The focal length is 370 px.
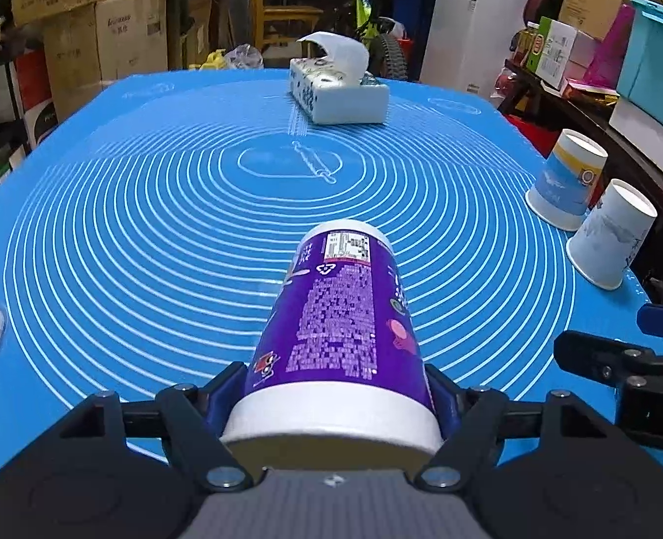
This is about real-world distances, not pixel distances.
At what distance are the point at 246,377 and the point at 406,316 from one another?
6.3 centimetres

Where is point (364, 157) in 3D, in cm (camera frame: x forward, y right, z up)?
(34.7, 3.2, 10.9)

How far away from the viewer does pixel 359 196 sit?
0.299m

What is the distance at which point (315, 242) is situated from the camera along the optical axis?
0.554 feet

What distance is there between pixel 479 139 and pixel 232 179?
32.3cm

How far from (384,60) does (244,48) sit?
47.39 inches

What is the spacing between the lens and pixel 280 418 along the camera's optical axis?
0.288 ft

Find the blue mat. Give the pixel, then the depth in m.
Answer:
(138, 237), 0.241 m

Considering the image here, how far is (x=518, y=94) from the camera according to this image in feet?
3.498

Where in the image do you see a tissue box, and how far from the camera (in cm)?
(337, 94), 37.2 cm

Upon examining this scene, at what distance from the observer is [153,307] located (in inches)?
7.85

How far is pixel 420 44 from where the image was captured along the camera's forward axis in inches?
71.38

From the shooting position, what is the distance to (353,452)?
0.274 feet

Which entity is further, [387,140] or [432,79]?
[432,79]

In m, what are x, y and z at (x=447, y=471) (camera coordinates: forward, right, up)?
(0.060, 0.022, -0.038)

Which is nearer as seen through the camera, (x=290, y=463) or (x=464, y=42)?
(x=290, y=463)

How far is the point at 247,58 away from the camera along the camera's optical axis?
162.0cm

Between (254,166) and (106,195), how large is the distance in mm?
138

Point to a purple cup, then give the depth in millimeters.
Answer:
[340, 325], 116 millimeters

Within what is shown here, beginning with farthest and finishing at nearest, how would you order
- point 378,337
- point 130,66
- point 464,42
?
point 464,42 → point 130,66 → point 378,337
